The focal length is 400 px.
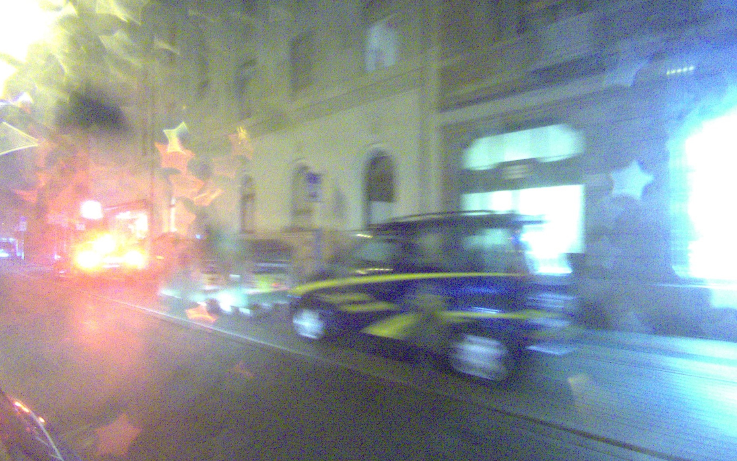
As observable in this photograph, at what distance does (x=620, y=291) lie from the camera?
6.25 meters

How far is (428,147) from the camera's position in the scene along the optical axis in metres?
8.74

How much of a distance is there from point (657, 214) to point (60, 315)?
35.1 feet

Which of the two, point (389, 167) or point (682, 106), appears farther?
point (389, 167)

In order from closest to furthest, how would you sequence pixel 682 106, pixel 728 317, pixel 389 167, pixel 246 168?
pixel 728 317 < pixel 682 106 < pixel 389 167 < pixel 246 168

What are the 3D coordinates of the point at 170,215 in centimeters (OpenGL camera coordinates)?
(-909, 66, -1828)

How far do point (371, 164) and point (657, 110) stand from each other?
20.5 ft

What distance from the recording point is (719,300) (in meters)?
5.59

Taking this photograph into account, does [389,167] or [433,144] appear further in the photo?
[389,167]

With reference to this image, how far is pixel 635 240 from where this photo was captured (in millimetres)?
6221

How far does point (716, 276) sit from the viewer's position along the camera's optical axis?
575 cm

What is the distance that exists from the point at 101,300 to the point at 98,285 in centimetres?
368

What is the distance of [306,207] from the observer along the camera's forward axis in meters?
11.9

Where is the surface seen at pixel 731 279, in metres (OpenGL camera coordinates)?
(5.06, -0.66, -5.67)

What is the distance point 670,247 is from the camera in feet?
19.5

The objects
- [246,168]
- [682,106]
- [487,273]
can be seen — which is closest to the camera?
[487,273]

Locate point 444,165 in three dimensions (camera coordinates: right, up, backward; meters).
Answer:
(1.58, 1.33, -8.43)

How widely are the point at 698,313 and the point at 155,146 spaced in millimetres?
20132

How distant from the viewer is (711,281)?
5766 mm

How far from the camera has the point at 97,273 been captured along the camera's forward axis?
12735 mm

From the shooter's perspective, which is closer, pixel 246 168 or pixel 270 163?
pixel 270 163

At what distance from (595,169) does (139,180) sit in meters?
20.3

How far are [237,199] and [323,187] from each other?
4.85 metres
